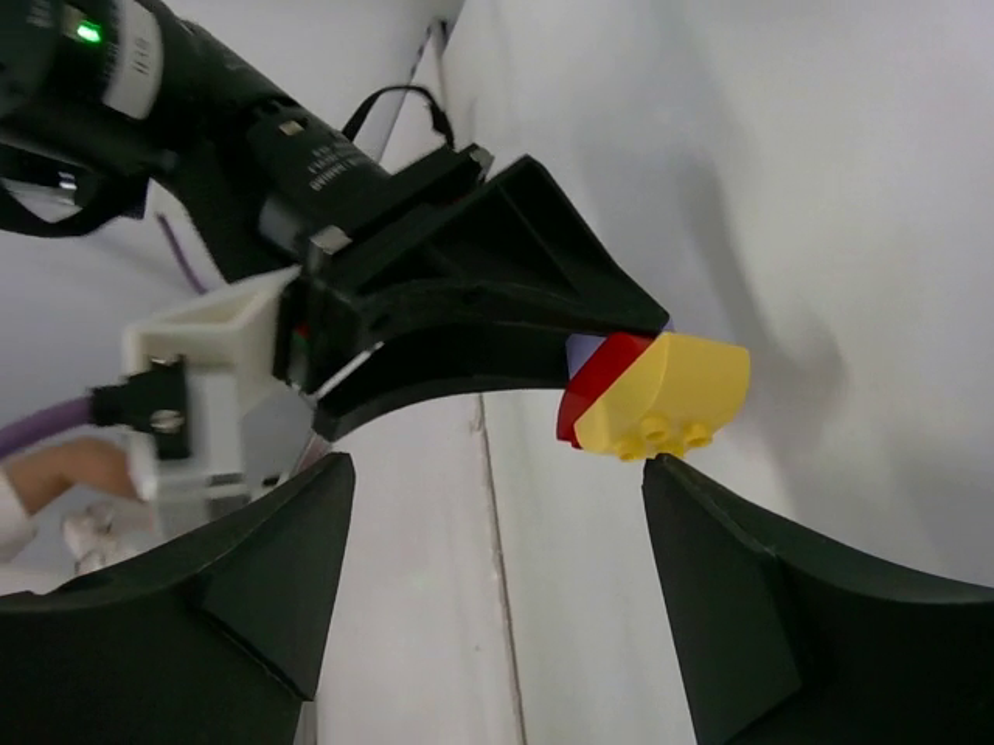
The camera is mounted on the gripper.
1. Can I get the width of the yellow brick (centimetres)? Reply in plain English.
It's about 5.0 centimeters across.
